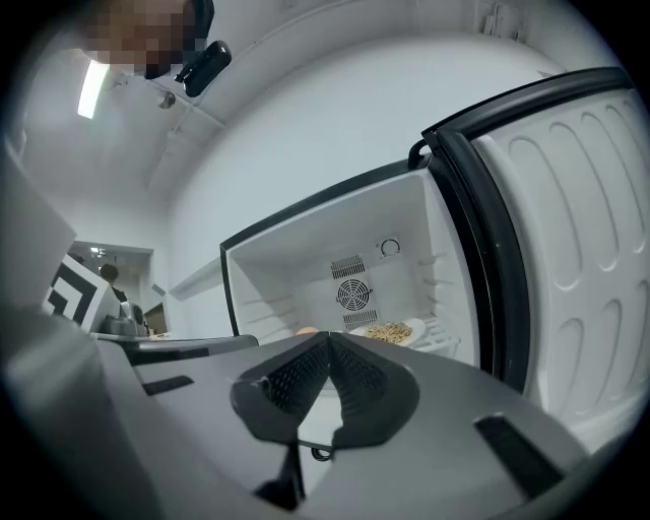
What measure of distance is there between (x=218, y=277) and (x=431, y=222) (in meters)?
1.524

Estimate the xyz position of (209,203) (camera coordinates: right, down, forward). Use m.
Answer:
(-1.025, -0.472, 1.081)

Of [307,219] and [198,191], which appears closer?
[307,219]

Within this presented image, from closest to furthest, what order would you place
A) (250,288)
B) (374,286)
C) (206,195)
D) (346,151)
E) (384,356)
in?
(384,356), (250,288), (374,286), (346,151), (206,195)

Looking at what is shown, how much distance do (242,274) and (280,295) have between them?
12.5 centimetres

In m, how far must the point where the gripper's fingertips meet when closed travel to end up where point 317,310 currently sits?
0.330

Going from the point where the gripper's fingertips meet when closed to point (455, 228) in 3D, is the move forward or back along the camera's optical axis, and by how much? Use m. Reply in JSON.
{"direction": "forward", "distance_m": 0.040}

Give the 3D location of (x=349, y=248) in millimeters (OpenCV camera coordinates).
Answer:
(53, -27, 401)

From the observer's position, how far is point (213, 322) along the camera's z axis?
121.5 centimetres

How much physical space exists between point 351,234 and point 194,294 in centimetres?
195.9

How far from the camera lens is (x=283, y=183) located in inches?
30.11

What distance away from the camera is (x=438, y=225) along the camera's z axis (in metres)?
0.172

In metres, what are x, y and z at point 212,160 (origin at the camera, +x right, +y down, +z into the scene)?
(-1.169, -0.979, 1.168)

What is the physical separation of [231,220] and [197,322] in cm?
135.8

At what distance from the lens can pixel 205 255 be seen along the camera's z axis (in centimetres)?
104.6

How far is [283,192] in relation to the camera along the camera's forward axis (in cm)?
75.9

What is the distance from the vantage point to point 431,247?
0.214m

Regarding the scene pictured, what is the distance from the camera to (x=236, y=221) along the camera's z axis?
90.4 centimetres

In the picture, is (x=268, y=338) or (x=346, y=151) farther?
(x=346, y=151)

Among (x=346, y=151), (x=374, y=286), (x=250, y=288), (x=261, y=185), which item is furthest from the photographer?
(x=261, y=185)

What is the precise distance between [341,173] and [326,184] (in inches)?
3.38

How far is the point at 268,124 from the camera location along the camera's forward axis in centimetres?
88.3

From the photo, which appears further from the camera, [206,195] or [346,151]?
[206,195]

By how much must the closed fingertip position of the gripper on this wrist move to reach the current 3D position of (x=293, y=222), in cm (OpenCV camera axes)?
(-4.9, -10.8, 12.2)

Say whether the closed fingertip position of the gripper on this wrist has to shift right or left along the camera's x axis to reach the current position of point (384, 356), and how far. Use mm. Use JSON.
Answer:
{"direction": "right", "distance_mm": 35}

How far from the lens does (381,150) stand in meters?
0.576

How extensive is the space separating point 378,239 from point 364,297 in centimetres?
15.0
